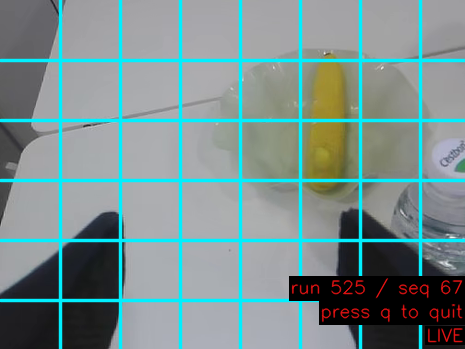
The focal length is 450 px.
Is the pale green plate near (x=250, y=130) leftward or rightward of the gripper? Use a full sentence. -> To center on the pale green plate near (x=250, y=130), the arm must translate right.
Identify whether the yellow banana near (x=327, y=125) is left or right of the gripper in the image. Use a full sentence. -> Relative to the end effector, the yellow banana near (x=327, y=125) falls on the right.
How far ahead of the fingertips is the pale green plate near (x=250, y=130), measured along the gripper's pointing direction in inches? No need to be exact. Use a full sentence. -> Depth-wise, along the approach, the pale green plate near (x=250, y=130) lies in front of the fingers by 15 in.
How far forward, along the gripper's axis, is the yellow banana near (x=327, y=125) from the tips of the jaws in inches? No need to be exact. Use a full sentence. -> The approach depth from the fingertips to the yellow banana near (x=327, y=125) is about 14 in.
